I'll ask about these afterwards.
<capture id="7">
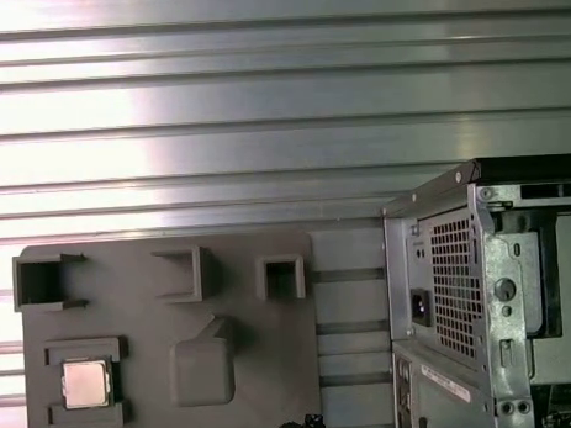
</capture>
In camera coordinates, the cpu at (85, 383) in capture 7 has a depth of 34.9 cm.
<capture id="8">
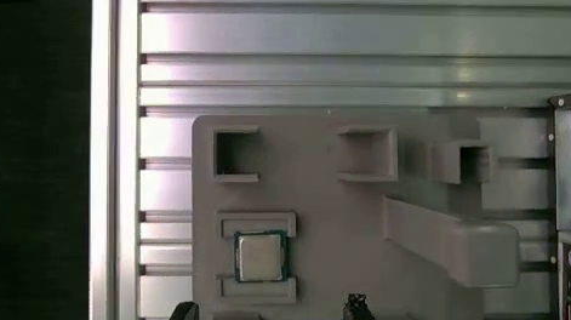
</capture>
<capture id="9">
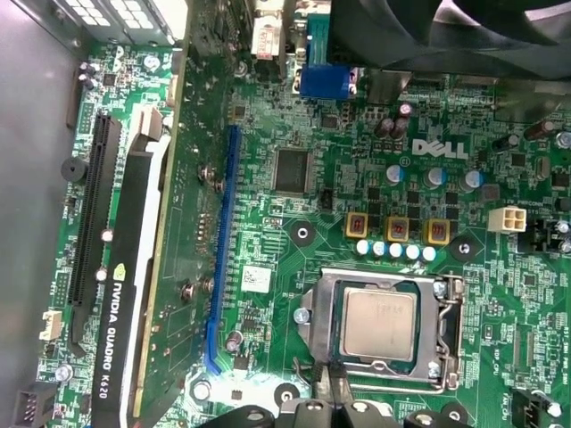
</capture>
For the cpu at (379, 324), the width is 3.2 cm.
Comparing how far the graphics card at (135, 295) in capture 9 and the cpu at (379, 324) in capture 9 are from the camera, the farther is the cpu.
